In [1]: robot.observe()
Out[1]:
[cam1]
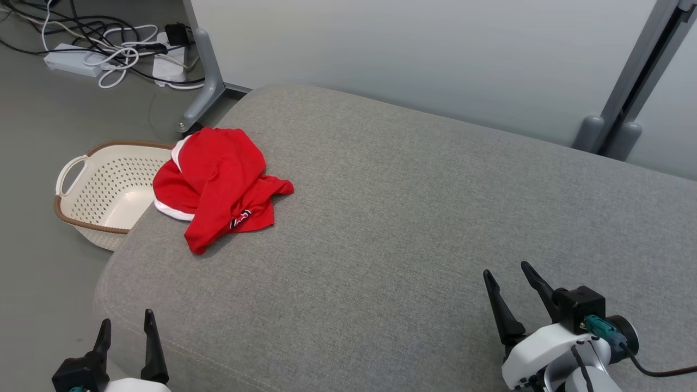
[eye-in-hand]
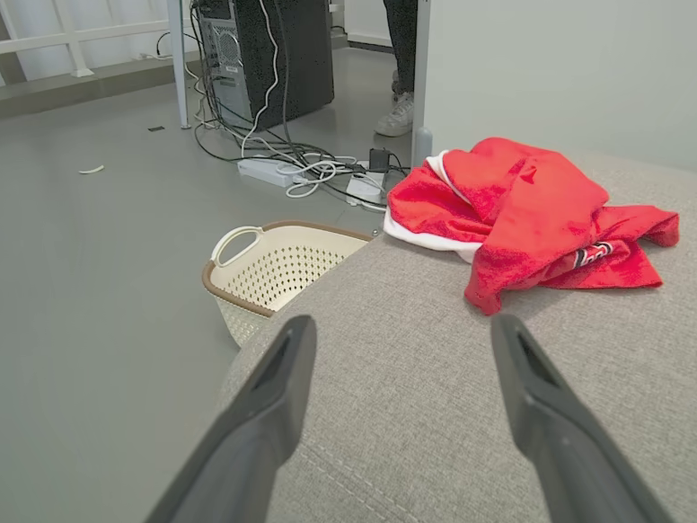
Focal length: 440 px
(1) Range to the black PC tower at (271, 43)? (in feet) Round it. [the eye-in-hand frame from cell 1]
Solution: about 5ft
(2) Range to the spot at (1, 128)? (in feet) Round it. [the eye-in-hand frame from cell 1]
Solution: about 6ft
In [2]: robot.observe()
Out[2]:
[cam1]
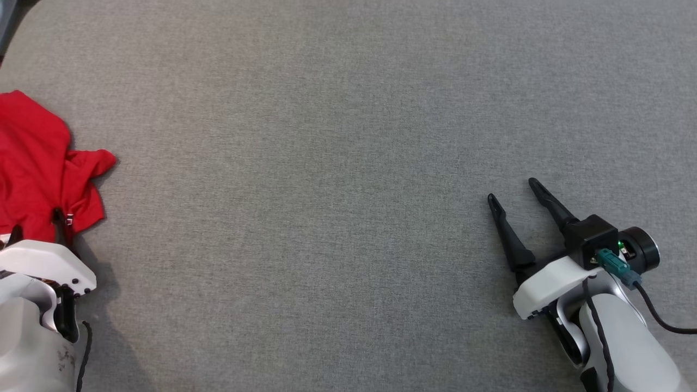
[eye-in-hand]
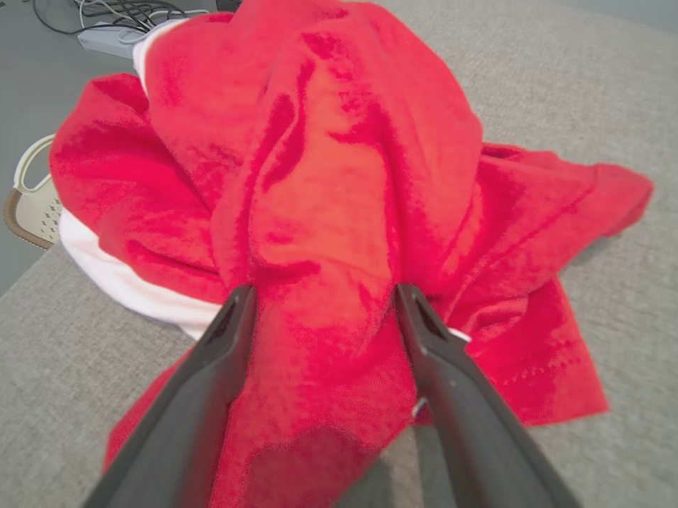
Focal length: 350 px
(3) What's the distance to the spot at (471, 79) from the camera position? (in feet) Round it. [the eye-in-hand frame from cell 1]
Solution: about 3ft
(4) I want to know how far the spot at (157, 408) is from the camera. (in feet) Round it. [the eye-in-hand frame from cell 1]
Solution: about 2ft
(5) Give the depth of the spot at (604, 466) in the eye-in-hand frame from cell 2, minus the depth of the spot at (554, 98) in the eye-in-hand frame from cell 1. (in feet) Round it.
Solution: -2ft
